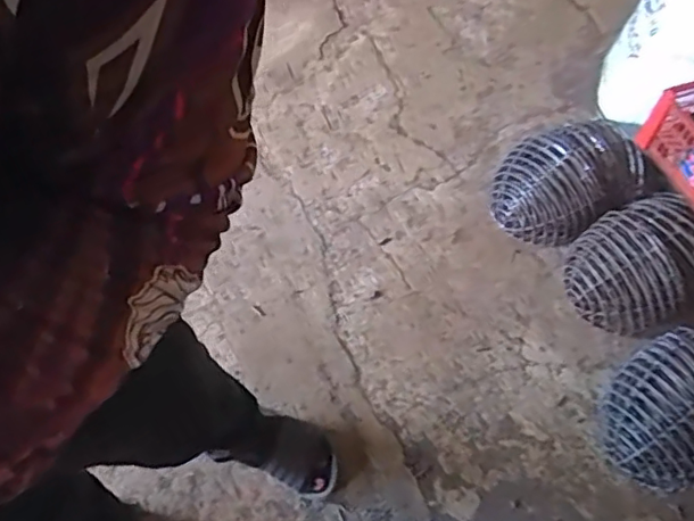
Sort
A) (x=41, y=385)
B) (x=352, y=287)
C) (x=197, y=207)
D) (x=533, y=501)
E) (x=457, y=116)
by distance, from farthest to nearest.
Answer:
(x=457, y=116)
(x=352, y=287)
(x=533, y=501)
(x=197, y=207)
(x=41, y=385)

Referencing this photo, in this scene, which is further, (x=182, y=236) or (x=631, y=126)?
(x=631, y=126)

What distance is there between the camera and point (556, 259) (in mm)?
1304

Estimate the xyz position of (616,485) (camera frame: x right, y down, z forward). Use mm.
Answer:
(477, 398, 1127)

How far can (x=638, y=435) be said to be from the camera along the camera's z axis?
1.099 m

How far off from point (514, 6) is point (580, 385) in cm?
99.3

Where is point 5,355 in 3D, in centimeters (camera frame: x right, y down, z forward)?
(-13.0, 3.6, 25.6)

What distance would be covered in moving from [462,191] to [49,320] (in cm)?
121.3

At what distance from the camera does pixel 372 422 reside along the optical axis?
3.924 feet

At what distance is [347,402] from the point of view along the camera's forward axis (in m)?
1.215

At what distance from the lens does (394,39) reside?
1593mm

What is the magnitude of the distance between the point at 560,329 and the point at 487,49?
74.1 cm

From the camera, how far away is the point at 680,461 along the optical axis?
1.055 metres

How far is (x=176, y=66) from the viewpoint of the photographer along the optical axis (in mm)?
231

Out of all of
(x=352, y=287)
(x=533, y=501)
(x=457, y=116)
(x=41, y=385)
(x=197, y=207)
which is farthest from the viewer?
(x=457, y=116)

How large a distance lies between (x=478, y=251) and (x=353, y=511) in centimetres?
58.0

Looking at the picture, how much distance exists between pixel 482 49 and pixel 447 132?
0.276m

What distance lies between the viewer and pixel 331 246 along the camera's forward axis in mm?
1366

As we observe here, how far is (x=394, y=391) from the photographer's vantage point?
4.028 ft

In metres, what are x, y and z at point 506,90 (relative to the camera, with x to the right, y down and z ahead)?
(0.386, -0.411, 1.528)

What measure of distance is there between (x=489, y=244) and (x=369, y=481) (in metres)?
0.548

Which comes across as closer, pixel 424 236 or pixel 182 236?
pixel 182 236

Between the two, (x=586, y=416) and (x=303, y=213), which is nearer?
(x=586, y=416)
